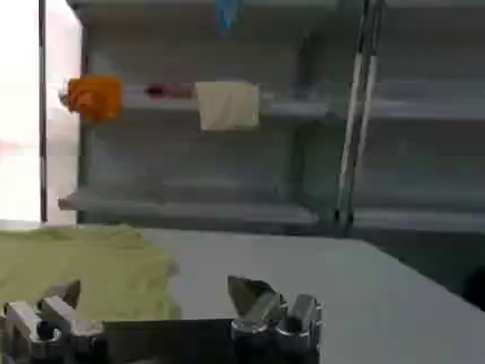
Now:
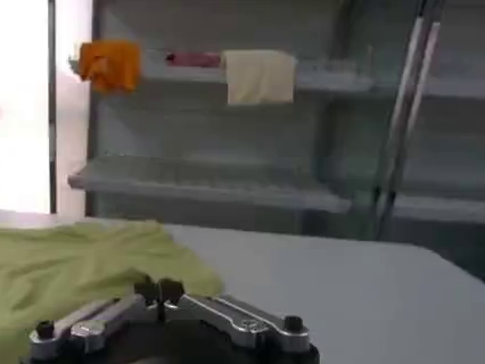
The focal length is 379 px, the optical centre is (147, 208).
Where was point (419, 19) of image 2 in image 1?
[359, 55]
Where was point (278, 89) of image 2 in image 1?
[244, 114]
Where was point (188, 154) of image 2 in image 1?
[171, 178]
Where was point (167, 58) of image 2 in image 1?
[146, 90]
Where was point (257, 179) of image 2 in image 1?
[234, 198]
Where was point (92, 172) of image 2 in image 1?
[82, 194]
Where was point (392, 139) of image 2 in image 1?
[346, 156]
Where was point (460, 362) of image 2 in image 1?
[357, 310]
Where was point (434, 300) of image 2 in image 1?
[354, 275]
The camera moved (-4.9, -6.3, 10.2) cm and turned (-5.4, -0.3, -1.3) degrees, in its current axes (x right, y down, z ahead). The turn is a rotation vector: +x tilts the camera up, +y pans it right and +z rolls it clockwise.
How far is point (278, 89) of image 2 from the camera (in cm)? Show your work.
Same point in image 1: (244, 114)
Lens distortion: small
With the camera's turn undone = (244, 114) rotated by (5.4, 0.3, 1.3) degrees = (251, 77)
Shift in x = 251 - 278 = -27 px
Pixels from centre = 251 - 147 = 104 px
Depth = (focal length * move right - pixels from centre * move ahead) / shift = (379 * (-4.9) - 104 * 10.2) / (-27) = (-1857.1 - 1060.8) / (-27) = -2917.9 / (-27) = 108.1 cm
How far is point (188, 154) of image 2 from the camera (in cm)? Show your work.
Same point in image 1: (171, 178)
Lens distortion: small
With the camera's turn undone = (171, 178) rotated by (5.4, 0.3, 1.3) degrees = (174, 142)
Shift in x = 174 - 188 = -14 px
Pixels from centre = 174 - 147 = 27 px
Depth = (focal length * move right - pixels from centre * move ahead) / shift = (379 * (-4.9) - 27 * 10.2) / (-14) = (-1857.1 - 275.4) / (-14) = -2132.5 / (-14) = 152.3 cm
